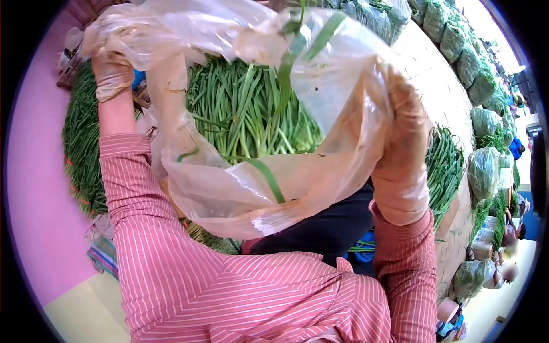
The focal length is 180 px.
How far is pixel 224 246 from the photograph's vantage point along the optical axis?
679 millimetres

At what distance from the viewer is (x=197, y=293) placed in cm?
13.7

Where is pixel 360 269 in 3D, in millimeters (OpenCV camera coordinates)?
(218, 250, 370)

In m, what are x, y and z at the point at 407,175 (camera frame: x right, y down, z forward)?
(0.106, 0.001, 0.113)

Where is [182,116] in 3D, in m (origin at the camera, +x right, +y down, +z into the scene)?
(-0.168, -0.103, 0.268)

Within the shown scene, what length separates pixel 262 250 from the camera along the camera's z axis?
397mm

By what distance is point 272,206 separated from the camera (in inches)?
7.16

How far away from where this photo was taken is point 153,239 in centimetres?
16.3

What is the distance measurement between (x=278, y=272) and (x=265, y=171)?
5.16 inches

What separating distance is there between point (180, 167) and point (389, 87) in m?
0.24

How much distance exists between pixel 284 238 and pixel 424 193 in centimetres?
30.9

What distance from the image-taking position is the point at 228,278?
169 mm

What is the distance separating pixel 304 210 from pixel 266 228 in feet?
0.14

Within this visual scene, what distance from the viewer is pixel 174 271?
0.470ft

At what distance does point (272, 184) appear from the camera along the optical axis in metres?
0.18

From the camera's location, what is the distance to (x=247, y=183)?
0.591 ft
